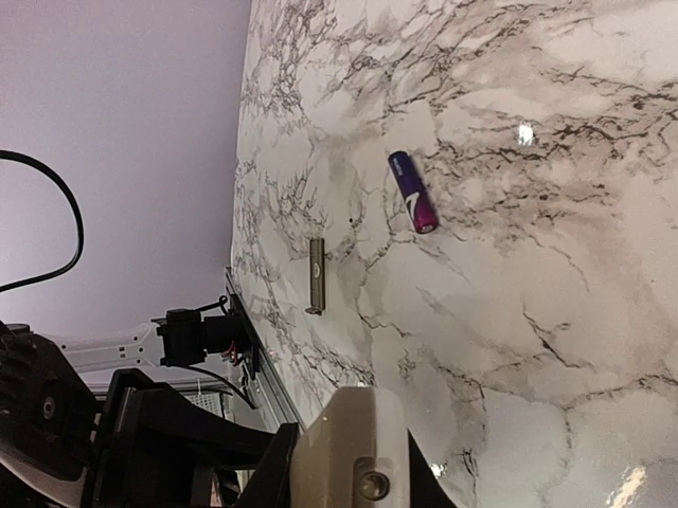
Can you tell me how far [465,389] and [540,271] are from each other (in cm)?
6.3

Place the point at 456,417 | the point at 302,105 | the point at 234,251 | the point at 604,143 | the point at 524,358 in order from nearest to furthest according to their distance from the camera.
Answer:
the point at 604,143
the point at 524,358
the point at 456,417
the point at 302,105
the point at 234,251

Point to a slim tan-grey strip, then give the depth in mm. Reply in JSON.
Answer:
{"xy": [315, 275], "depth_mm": 286}

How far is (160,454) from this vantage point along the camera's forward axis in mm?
136

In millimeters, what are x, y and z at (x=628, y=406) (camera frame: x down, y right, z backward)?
(45, 87, -75)

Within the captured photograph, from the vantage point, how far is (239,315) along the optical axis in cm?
58.7

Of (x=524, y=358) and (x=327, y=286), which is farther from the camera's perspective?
(x=327, y=286)

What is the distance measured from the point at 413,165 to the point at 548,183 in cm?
7.7

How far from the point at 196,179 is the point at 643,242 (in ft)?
2.342

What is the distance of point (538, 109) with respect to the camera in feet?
0.343

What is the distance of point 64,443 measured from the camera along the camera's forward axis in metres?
0.085

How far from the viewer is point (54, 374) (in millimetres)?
86

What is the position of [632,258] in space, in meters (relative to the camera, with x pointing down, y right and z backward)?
(0.002, 0.084, -0.078)

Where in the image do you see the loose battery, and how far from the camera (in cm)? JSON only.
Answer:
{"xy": [412, 193], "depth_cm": 16.2}

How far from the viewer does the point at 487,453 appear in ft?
0.412

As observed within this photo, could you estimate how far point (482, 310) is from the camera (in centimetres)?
13.4

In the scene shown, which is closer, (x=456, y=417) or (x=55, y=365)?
(x=55, y=365)

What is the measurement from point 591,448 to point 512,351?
0.154 feet

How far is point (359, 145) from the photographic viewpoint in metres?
0.222
